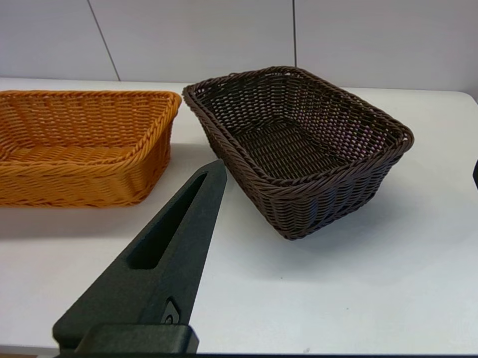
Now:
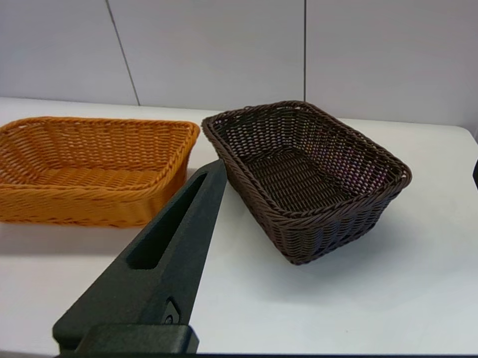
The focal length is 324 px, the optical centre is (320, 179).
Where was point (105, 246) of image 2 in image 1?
[85, 228]
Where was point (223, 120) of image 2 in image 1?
[206, 88]
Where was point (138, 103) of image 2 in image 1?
[118, 78]
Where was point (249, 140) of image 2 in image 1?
[237, 110]
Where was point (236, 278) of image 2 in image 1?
[226, 256]
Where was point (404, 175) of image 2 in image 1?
[405, 137]
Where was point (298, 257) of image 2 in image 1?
[293, 231]
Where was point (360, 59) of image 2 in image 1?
[353, 21]
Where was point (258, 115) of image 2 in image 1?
[245, 83]
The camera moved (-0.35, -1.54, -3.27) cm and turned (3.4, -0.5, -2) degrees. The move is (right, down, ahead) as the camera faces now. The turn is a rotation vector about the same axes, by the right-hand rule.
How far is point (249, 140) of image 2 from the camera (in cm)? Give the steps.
In image 1: (237, 110)
Lens distortion: small
Corrected for the turn = (237, 110) rotated by (-3.4, 0.5, 2) degrees = (243, 127)
Disparity in y = 127 - 140 = -13 px
Pixels from centre = 127 - 179 = -52 px
Depth = (focal length * move down - pixels from centre * move ahead) / disparity = (324 * (-1.54) - (-52) * (-3.27)) / (-13) = (-498.96 - 170.04) / (-13) = -669 / (-13) = 51.5 cm
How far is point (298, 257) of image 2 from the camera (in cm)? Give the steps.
In image 1: (293, 231)
Lens distortion: small
Corrected for the turn = (293, 231) rotated by (-3.4, 0.5, 2) degrees = (293, 250)
Disparity in y = 250 - 257 = -7 px, too small to triangulate
Depth by eye ~ 36.9 cm
